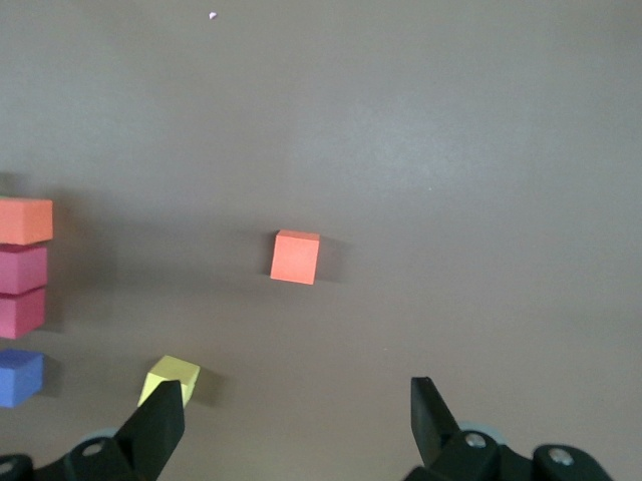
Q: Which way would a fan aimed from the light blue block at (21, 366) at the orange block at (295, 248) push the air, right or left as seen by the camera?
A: Right
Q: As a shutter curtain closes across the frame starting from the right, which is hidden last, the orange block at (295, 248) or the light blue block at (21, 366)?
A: The light blue block
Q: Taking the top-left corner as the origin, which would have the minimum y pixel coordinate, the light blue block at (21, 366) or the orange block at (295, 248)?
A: The orange block
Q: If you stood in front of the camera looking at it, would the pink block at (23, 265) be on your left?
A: No
